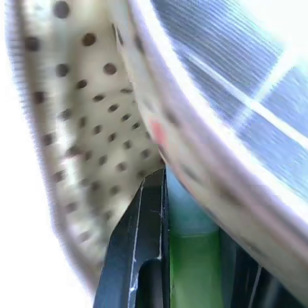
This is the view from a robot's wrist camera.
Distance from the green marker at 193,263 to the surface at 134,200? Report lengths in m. 0.027 m
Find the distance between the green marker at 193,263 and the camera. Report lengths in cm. 7.6 cm
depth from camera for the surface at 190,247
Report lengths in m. 0.076 m
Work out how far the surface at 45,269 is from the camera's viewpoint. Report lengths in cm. 12.0 cm
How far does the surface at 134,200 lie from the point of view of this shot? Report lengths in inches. 2.9 in
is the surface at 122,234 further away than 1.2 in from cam Yes
